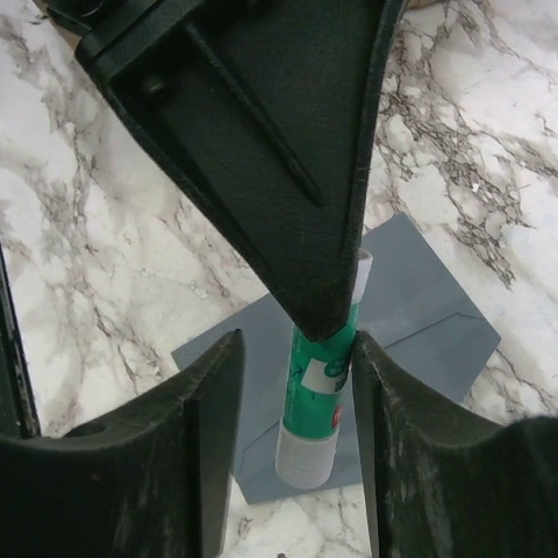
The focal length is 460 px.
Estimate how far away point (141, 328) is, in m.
0.370
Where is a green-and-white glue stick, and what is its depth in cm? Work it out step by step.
Location: (319, 365)
Edges: (289, 361), (347, 372)
Size in pixels = sqrt((347 - 289)**2 + (372 - 361)**2) = 59 px
Real size ~ 1.8 cm
Depth = focal length * real size / size in pixels = 460 * 1.8 / 59 = 14.0 cm
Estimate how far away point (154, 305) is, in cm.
37.6
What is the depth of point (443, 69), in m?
0.428
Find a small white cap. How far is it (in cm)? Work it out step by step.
Location: (303, 464)
Edges: (277, 454), (333, 460)
Size in pixels = sqrt((333 - 277)**2 + (460 - 454)**2) = 56 px
Real size ~ 1.8 cm
Depth = focal length * real size / size in pixels = 460 * 1.8 / 56 = 14.8 cm
